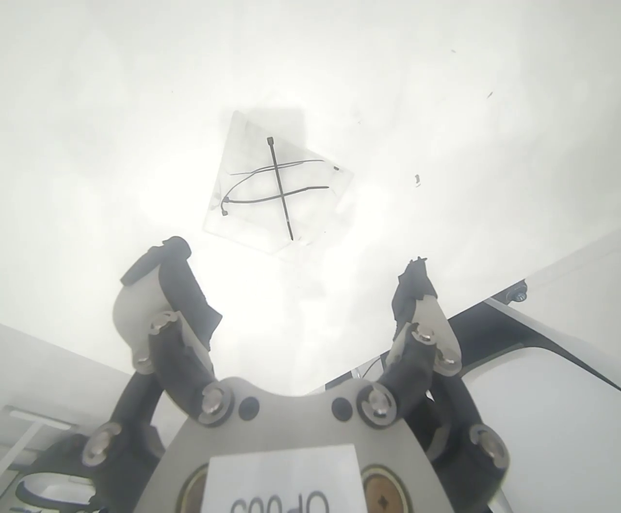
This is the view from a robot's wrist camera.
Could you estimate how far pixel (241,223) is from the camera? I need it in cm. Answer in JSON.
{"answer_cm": 22.2}
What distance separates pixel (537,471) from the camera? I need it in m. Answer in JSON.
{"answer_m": 0.239}
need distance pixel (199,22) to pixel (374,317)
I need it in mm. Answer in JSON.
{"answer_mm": 336}
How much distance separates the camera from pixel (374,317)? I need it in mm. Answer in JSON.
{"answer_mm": 299}
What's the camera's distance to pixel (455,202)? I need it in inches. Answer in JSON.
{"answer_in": 8.6}
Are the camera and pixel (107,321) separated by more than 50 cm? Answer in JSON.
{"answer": false}
